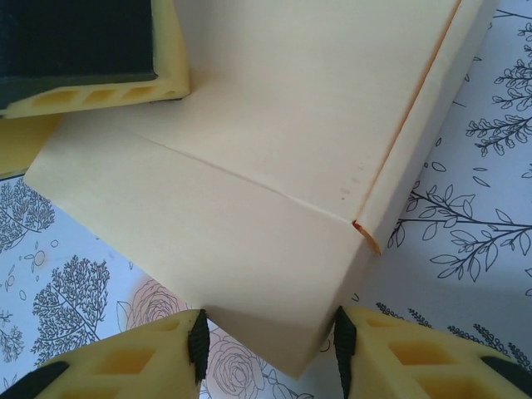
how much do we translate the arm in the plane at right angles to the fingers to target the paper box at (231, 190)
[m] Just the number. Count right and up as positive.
(-0.012, +0.032)
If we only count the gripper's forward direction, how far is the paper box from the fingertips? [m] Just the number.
0.022
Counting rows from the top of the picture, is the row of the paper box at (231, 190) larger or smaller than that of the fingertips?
smaller
